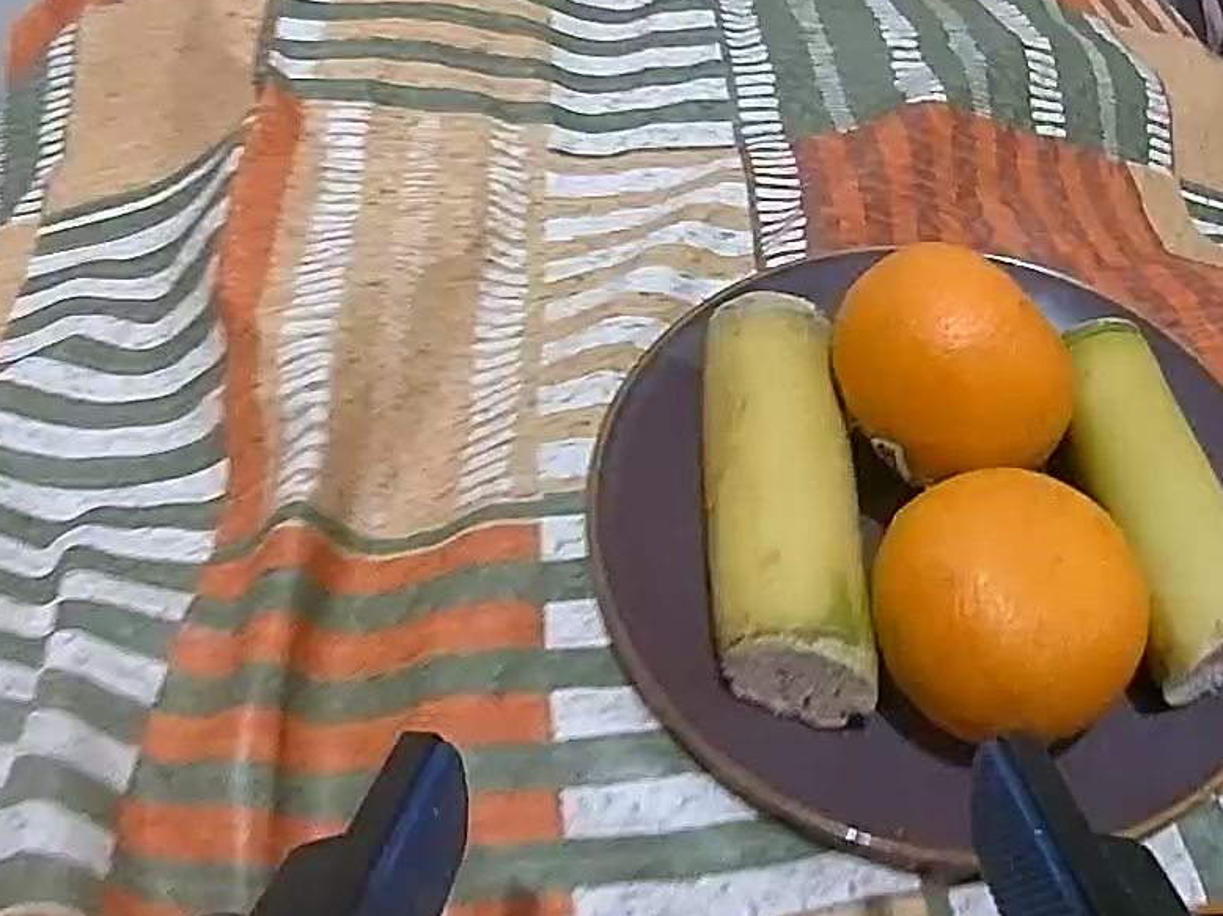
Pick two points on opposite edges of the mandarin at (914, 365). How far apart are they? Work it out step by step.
True size ≈ 5.6 cm
Endpoints: (835, 379), (1061, 340)
Apparent size = √((1061 − 835)² + (379 − 340)²) = 229 px
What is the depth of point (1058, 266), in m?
0.337
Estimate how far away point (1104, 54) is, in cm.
40.6
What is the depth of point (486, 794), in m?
0.203
